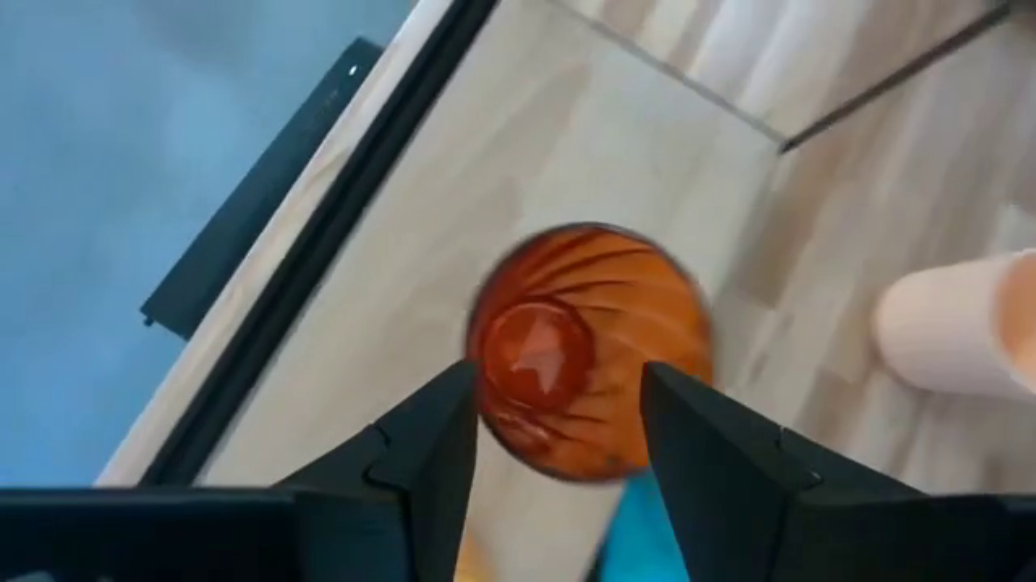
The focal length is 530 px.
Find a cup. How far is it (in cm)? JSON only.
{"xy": [955, 316], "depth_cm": 30.1}
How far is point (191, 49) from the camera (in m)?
1.168
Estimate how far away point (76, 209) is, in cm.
108.4
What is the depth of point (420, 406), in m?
0.082
